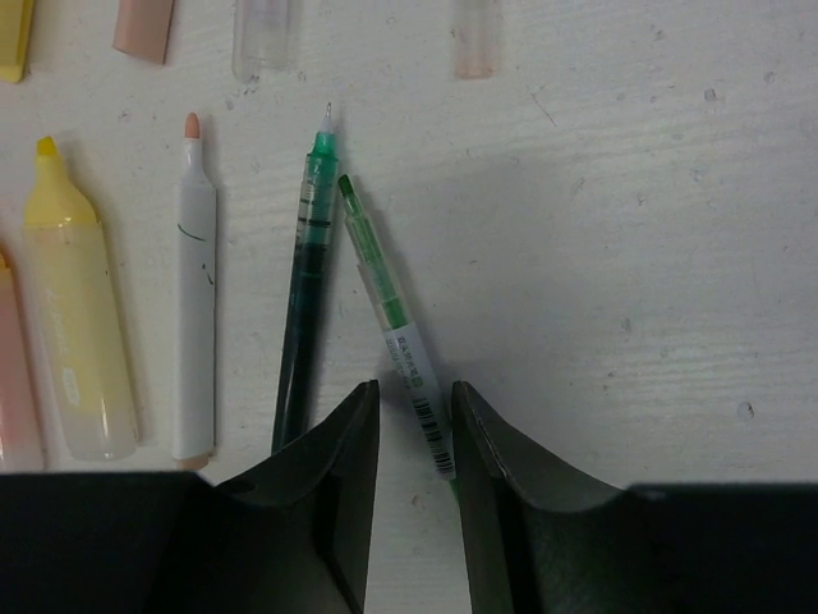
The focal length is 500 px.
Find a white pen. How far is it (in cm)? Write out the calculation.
Pixel: (194, 389)
Opposite edges: (177, 291), (215, 292)
Size in the image = sqrt((215 - 177)^2 + (292 - 291)^2) = 38 px
Physical size ≈ 1.1 cm
Distance = focal length * physical size / size in the image = 500 * 1.1 / 38 = 14.5 cm
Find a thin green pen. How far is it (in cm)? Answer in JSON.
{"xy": [404, 344], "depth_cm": 14.8}
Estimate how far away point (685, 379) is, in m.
0.140
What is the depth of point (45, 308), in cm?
15.5
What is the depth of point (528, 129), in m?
0.133
